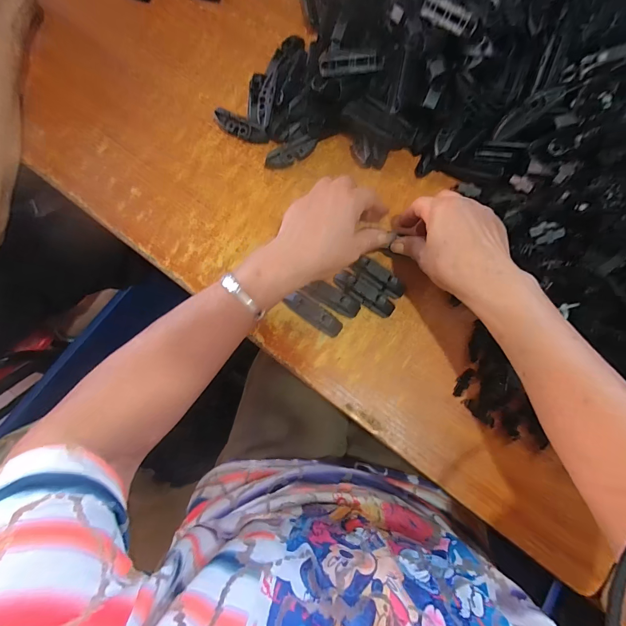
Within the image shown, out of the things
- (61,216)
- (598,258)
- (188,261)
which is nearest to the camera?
(598,258)

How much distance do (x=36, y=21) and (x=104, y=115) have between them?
153mm

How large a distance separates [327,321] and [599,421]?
233 millimetres

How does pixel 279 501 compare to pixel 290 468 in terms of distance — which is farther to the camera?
pixel 290 468

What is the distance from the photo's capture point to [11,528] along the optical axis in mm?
182

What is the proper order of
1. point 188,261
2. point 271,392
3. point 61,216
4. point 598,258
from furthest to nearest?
point 61,216 > point 271,392 > point 188,261 > point 598,258

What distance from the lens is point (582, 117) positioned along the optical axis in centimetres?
34.6

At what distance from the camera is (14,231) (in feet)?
1.712

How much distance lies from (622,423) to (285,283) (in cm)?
25.7

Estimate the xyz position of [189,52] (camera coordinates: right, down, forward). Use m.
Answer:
(-0.165, -0.349, 0.465)

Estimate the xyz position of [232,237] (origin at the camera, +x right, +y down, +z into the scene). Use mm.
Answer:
(-93, -87, 404)

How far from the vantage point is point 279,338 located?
1.248 feet

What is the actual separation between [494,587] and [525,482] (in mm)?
127

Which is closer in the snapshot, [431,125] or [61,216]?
[431,125]

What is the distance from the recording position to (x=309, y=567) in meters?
0.247

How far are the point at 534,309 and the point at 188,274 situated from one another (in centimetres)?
33.7

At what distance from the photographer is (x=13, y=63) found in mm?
419

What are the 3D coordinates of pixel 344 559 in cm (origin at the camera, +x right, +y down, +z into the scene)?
(2.3, 18.2, 25.7)

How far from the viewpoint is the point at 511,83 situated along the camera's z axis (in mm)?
380

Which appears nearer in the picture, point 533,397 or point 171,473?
point 533,397

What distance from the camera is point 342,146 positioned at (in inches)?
16.99

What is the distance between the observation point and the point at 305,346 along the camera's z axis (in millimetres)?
380

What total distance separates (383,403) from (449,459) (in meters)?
0.086
